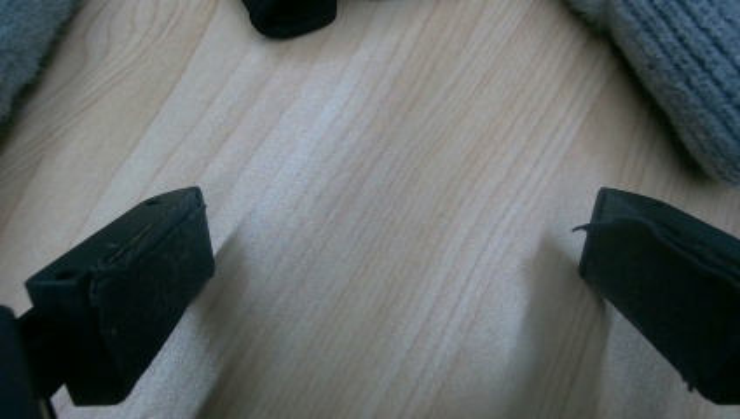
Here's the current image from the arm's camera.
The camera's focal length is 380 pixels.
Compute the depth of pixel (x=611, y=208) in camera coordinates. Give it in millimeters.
Roughly 77 millimeters from the viewpoint.
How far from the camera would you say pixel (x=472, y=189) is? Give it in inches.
Around 4.1 inches.
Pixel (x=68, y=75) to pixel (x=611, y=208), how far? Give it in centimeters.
I'd say 15.5 centimeters.
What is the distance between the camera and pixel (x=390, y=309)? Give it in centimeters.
Looks like 9.2 centimeters.
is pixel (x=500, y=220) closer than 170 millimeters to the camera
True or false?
true
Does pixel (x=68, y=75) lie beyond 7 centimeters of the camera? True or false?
true
